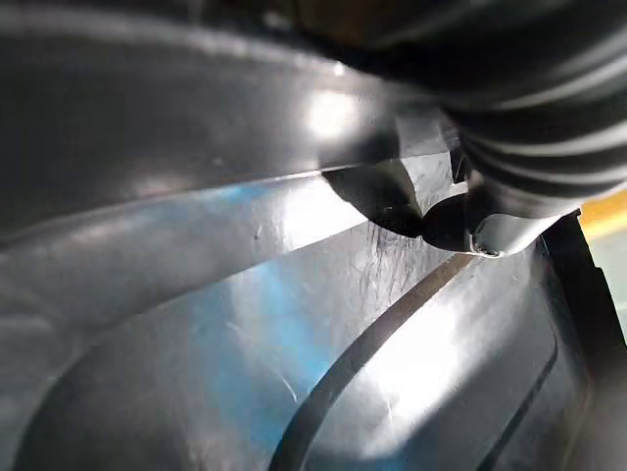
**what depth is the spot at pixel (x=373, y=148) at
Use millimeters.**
Roughly 73 mm from the viewpoint.

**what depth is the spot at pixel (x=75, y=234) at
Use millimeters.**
Roughly 75 mm from the viewpoint.

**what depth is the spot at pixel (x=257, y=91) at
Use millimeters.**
Roughly 36 mm from the viewpoint.

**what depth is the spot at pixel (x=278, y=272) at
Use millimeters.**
Roughly 69 mm from the viewpoint.

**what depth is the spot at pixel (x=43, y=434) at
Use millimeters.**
Roughly 43 mm from the viewpoint.

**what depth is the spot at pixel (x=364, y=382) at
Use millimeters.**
Roughly 88 mm from the viewpoint.

